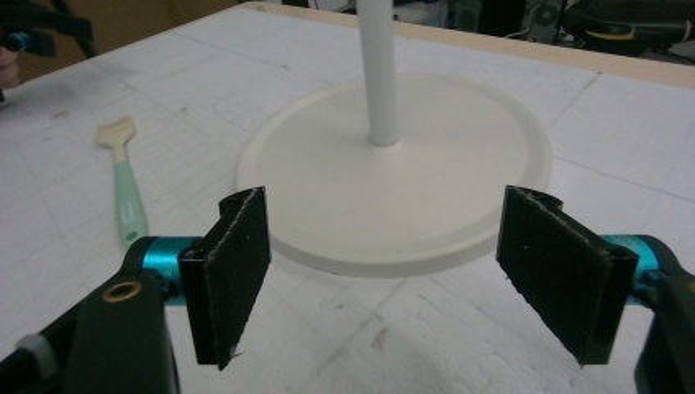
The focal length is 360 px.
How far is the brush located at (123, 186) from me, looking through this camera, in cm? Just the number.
26.3
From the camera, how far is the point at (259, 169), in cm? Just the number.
24.0
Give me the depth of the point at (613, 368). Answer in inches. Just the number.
5.3
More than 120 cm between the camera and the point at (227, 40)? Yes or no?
No
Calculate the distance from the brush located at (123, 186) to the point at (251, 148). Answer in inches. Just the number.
3.9
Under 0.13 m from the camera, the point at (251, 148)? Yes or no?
No
